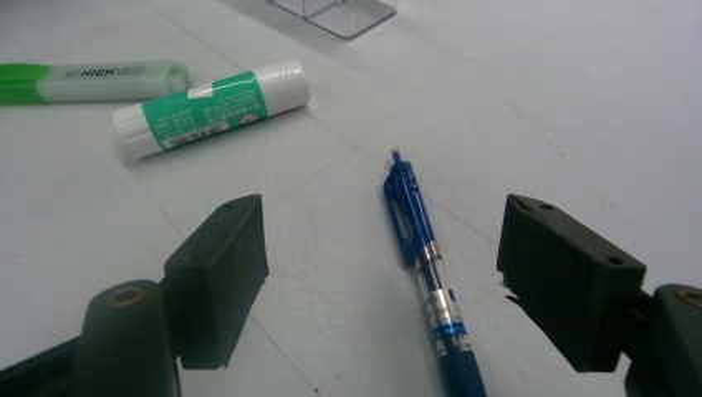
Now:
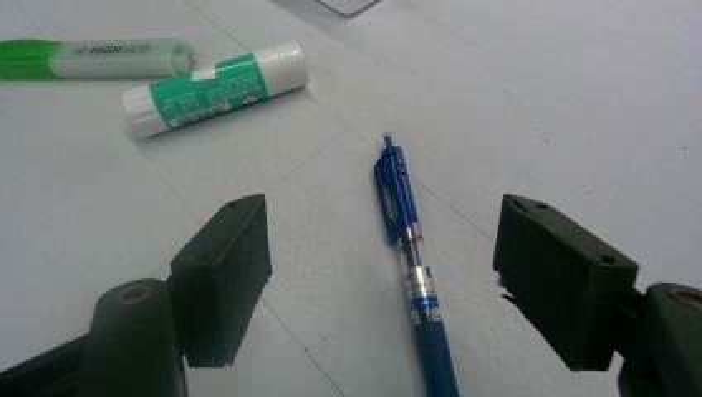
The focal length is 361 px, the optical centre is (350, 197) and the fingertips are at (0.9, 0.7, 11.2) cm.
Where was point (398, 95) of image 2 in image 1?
[403, 112]
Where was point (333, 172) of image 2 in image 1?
[339, 191]
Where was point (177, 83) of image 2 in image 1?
[172, 101]
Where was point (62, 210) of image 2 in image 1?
[40, 239]
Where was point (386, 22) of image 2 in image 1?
[386, 43]
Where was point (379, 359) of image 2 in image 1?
out of view
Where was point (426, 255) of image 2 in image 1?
[447, 277]
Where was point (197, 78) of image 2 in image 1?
[193, 96]
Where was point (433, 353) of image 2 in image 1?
[464, 386]
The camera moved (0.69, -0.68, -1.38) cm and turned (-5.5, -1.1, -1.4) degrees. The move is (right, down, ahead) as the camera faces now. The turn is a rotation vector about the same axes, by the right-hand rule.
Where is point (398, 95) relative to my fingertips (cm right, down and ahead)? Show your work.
In image 1: (403, 112)
Lens distortion: small
Without the rotation = (403, 112) rotated by (5.5, 1.1, 1.4) degrees = (414, 76)
Disparity in y = 76 - 95 = -19 px
Pixels from centre = 76 - 197 = -121 px
Depth = (focal length · move down - pixels from centre · move ahead) / disparity = (361 · (-0.68) - (-121) · (-1.38)) / (-19) = (-245.48 - 166.98) / (-19) = -412.46 / (-19) = 21.7 cm
Right of the camera = (x - centre x) · depth / focal length = (398 - 350) · 21.7 / 361 = 2.9 cm
Down from the camera = (y - centre y) · depth / focal length = (95 - 197) · 21.7 / 361 = -6.1 cm
Offset = (right, down, depth) - fingertips = (2.9, -6.1, 21.7) - (0.9, 0.7, 11.2) = (2.0, -6.8, 10.5) cm
Is that point where the fingertips would close? no
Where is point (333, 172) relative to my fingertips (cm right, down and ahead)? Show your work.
In image 1: (339, 191)
Lens distortion: small
Without the rotation = (339, 191) rotated by (5.5, 1.1, 1.4) degrees = (346, 156)
Disparity in y = 156 - 172 = -16 px
Pixels from centre = 156 - 197 = -41 px
Depth = (focal length · move down - pixels from centre · move ahead) / disparity = (361 · (-0.68) - (-41) · (-1.38)) / (-16) = (-245.48 - 56.58) / (-16) = -302.06 / (-16) = 18.9 cm
Right of the camera = (x - centre x) · depth / focal length = (333 - 350) · 18.9 / 361 = -0.9 cm
Down from the camera = (y - centre y) · depth / focal length = (172 - 197) · 18.9 / 361 = -1.3 cm
Offset = (right, down, depth) - fingertips = (-0.9, -1.3, 18.9) - (0.9, 0.7, 11.2) = (-1.8, -2.0, 7.7) cm
Is that point where the fingertips would close? no
